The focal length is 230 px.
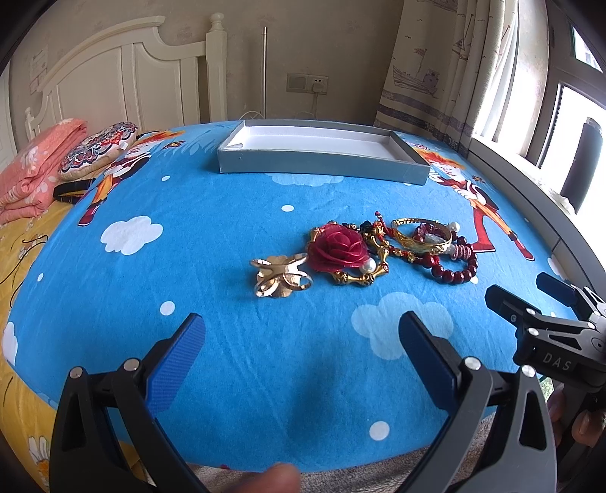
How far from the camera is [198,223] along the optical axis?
0.216m

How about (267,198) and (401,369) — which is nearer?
(401,369)

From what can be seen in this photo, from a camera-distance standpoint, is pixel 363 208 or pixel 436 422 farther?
pixel 363 208

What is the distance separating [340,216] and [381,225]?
0.045 meters

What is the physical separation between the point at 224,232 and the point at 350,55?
3.303 feet

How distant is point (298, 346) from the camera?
0.139 meters

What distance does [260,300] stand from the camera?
16.1 centimetres

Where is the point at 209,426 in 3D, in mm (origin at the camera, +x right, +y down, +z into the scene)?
(-52, 100, 96)

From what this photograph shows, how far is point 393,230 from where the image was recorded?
0.207m

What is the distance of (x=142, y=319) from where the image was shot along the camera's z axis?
13.9 centimetres

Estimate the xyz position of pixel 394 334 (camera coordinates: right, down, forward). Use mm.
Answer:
(64, 59, 147)

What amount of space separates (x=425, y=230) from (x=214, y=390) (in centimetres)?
22.8

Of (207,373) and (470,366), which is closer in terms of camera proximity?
(470,366)

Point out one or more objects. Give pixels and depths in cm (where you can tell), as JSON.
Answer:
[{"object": "empty grey box", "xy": [322, 167], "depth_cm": 28.3}, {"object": "gold ring", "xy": [282, 276]}]

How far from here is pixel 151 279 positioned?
0.540 feet

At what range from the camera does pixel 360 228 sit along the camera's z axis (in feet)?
0.695

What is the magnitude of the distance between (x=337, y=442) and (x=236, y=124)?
538 mm

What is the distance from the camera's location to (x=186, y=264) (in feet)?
0.587
